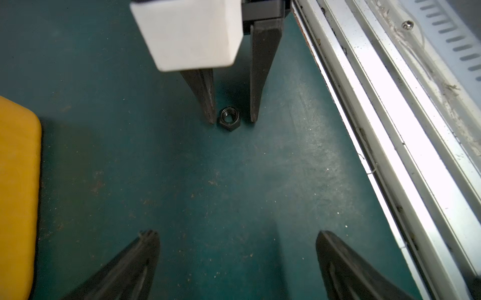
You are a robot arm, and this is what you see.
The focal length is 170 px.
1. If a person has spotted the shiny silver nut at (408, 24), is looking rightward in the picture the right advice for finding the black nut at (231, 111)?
no
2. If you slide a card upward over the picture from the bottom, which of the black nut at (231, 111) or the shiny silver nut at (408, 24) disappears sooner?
the black nut
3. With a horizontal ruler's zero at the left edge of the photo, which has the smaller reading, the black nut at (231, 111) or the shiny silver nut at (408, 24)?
the black nut
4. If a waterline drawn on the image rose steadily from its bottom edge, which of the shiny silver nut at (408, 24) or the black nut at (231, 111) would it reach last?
the shiny silver nut
